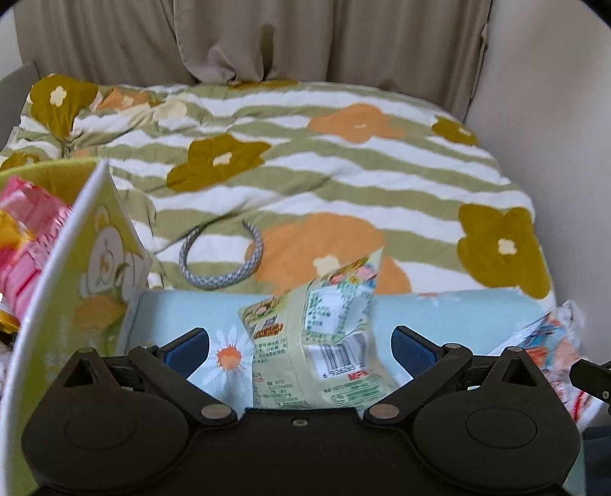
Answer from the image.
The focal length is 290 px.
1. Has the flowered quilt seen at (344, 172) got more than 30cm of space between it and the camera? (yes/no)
yes
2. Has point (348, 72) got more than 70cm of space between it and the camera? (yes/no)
yes
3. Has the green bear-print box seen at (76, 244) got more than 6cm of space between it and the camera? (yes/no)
yes
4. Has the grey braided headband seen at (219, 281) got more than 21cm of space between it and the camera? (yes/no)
yes
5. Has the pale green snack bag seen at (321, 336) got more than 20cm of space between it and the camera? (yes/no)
no
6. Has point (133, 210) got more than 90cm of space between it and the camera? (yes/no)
no
